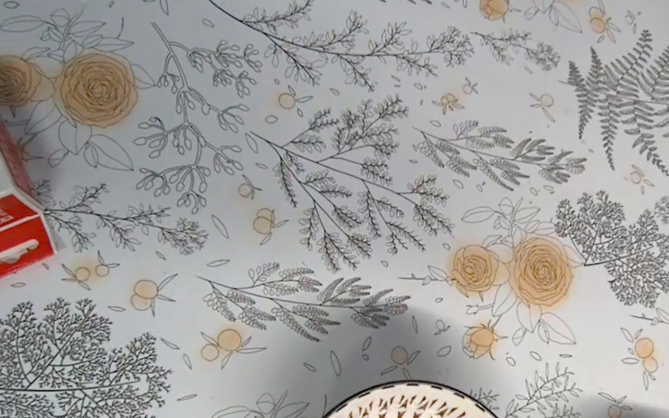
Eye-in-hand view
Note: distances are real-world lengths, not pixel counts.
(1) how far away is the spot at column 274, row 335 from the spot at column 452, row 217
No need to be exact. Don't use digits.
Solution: twelve centimetres
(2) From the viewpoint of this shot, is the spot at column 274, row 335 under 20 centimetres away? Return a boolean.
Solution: false
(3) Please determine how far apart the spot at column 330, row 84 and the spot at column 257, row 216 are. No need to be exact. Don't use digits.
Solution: nine centimetres
